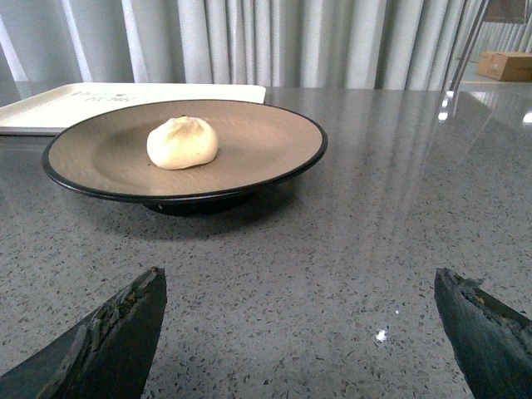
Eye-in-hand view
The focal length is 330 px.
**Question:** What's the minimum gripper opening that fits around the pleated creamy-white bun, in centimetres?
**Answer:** ~4.1 centimetres.

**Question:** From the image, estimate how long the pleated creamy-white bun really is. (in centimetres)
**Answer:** ~5.9 centimetres.

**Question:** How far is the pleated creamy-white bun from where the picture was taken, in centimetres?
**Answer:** ~26.7 centimetres.

